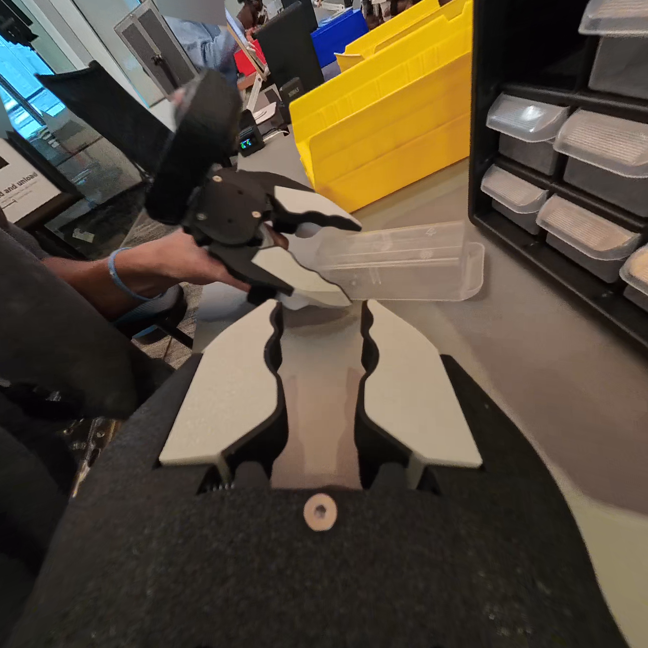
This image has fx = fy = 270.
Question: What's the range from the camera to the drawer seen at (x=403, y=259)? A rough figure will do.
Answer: Around 0.22 metres

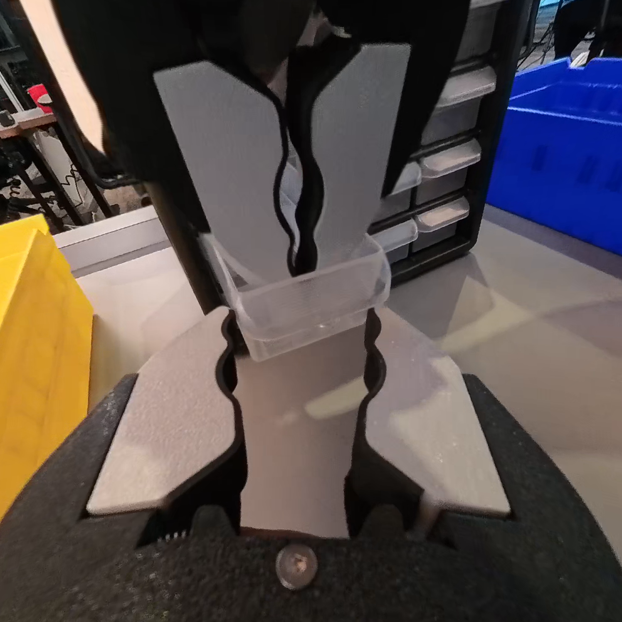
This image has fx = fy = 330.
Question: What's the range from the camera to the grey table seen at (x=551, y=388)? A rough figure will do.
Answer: Around 0.22 metres

